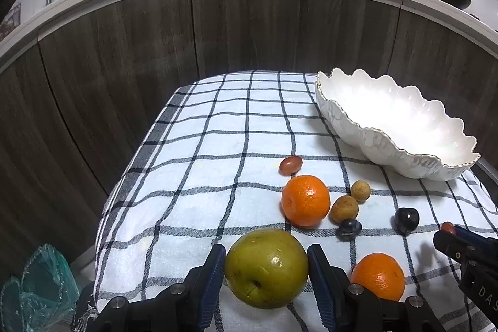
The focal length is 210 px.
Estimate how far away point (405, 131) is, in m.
0.30
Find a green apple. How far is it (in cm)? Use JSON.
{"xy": [267, 263], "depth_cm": 9.7}
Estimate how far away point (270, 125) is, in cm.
29.7
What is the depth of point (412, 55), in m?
0.41
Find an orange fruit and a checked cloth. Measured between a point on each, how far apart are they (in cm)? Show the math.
Orange fruit: pixel (305, 196), depth ≈ 16.5 cm
Checked cloth: pixel (202, 180), depth ≈ 22.0 cm
Gap in the image plane ≈ 10.1 cm
Depth gap = 22.0 − 16.5 = 5.5 cm
Distance = √(gap in the image plane² + depth gap²) = √(10.1² + 5.5²) = 11.5 cm
